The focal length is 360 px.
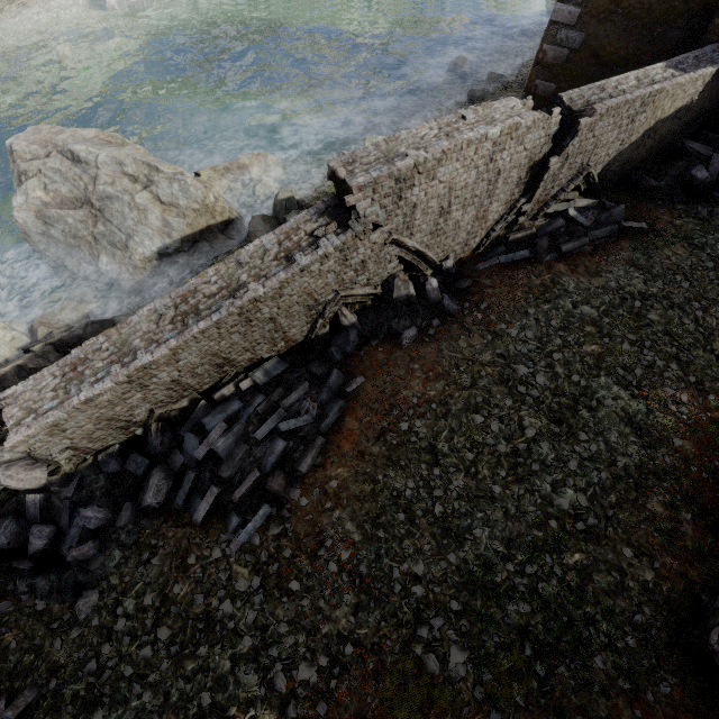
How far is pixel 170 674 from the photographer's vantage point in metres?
5.03

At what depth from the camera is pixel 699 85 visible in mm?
7707

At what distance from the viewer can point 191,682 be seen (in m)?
4.97

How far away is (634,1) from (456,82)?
8.14 meters

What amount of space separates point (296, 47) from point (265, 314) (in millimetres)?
21635

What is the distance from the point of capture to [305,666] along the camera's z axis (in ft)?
16.4

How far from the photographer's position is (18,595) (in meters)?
5.79

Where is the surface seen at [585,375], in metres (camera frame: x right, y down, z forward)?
(4.36, 0.31, 6.92)

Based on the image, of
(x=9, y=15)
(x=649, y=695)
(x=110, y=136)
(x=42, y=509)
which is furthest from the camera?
(x=9, y=15)

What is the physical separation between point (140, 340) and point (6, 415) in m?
2.18

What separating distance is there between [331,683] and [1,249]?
17.7m

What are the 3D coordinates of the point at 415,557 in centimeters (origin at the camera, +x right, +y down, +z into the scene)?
(86, 308, 559)

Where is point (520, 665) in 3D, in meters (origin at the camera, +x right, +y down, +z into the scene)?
(2.19, 4.15, 4.88)

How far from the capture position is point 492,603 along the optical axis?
5.29 m

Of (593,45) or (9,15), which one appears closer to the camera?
(593,45)

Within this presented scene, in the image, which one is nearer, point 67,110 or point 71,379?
point 71,379

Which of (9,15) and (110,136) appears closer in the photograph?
(110,136)

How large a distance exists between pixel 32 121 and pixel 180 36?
935 centimetres

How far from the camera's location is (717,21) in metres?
8.44

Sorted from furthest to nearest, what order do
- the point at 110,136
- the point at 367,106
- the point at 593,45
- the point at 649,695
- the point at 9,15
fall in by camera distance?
the point at 9,15 → the point at 367,106 → the point at 110,136 → the point at 593,45 → the point at 649,695

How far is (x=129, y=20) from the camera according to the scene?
66.1 feet

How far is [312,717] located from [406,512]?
2.85 meters

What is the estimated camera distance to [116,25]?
19.9 metres
